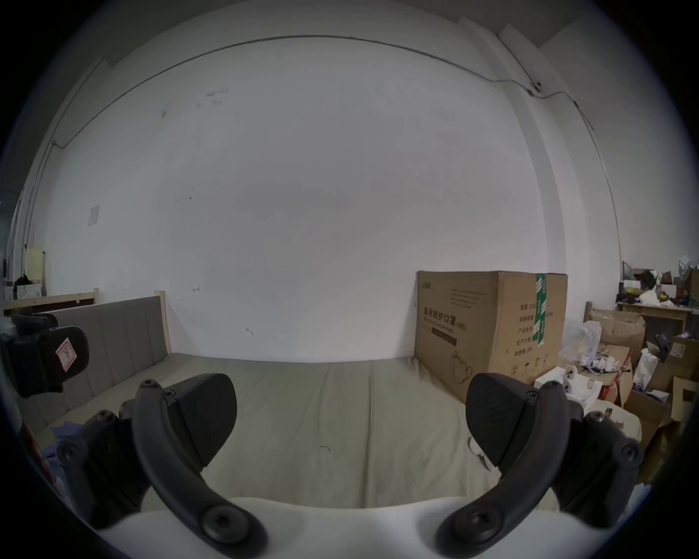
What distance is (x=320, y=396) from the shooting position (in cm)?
71.7

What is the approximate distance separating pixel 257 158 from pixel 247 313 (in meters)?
0.87

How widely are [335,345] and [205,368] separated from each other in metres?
0.71

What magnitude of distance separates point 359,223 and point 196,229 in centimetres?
93.5

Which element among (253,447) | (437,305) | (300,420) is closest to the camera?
(253,447)

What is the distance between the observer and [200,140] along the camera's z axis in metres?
0.92

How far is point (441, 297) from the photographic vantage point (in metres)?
0.88

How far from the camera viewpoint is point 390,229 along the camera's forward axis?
109.1 cm

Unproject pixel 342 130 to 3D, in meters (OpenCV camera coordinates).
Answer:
(-0.042, -0.894, 1.034)

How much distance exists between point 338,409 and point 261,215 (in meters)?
0.97

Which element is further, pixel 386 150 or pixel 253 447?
pixel 386 150

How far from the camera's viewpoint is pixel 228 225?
979 mm

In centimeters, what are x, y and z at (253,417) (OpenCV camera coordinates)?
(-31.4, 45.3, 53.6)

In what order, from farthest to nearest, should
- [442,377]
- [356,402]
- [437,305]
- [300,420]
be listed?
[437,305], [442,377], [356,402], [300,420]

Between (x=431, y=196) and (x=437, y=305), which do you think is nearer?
(x=437, y=305)

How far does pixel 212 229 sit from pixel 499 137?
89.35 inches

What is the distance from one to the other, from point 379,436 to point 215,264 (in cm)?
109.7

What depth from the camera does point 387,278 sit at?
3.606ft

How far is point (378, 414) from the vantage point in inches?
23.51

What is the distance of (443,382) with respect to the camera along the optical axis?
30.98 inches

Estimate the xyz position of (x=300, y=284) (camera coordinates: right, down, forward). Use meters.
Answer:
(-0.249, 0.025, 1.041)

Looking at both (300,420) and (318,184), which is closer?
(300,420)

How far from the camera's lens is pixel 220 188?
3.153 ft
